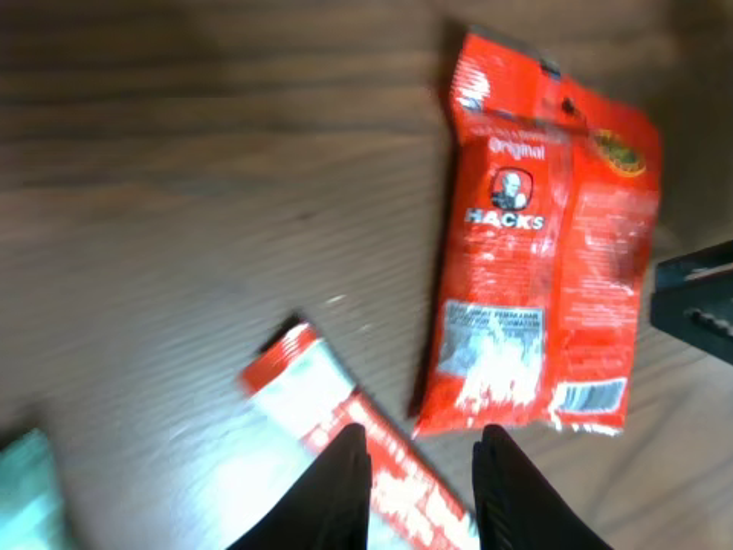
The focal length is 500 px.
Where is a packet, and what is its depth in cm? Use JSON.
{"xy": [555, 205], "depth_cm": 20.3}
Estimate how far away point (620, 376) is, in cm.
23.5
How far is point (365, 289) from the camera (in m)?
0.209
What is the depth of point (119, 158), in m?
0.168
